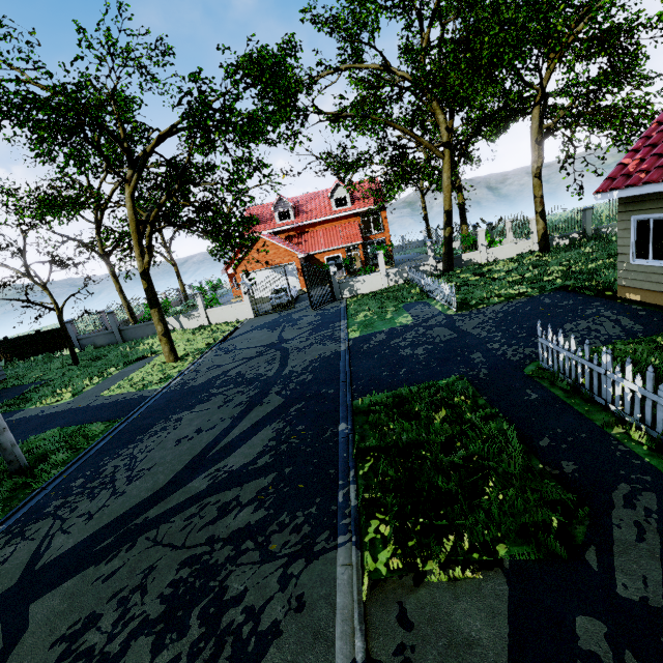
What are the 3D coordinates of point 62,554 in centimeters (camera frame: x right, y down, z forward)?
(-436, 362, 537)

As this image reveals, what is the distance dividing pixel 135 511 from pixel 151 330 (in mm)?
20464

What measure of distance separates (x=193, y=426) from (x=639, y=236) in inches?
539

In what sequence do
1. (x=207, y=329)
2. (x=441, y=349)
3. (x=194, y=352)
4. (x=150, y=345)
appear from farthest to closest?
(x=207, y=329), (x=150, y=345), (x=194, y=352), (x=441, y=349)

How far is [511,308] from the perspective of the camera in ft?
39.1

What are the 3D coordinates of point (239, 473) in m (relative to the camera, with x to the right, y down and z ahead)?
(-1.77, 2.75, 6.41)

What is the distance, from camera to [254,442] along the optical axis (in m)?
7.38

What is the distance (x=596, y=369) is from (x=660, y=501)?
7.78 feet

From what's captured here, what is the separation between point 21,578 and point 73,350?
670 inches

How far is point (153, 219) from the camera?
44.5 ft

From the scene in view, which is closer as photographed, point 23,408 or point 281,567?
point 281,567

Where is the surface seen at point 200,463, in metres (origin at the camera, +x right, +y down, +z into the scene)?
(-2.78, 2.80, 7.04)

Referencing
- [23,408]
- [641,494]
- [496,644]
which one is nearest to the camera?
[496,644]

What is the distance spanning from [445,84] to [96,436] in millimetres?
20524

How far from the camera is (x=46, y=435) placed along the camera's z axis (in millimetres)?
10031

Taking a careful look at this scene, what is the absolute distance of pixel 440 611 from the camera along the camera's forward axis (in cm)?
340

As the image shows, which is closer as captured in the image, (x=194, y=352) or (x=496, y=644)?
(x=496, y=644)

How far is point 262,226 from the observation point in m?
34.8

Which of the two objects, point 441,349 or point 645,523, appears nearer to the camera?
point 645,523

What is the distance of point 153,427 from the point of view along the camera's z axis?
9.33 metres

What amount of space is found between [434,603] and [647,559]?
220 centimetres

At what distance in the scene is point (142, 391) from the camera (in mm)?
12594

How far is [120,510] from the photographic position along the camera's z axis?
20.1 feet
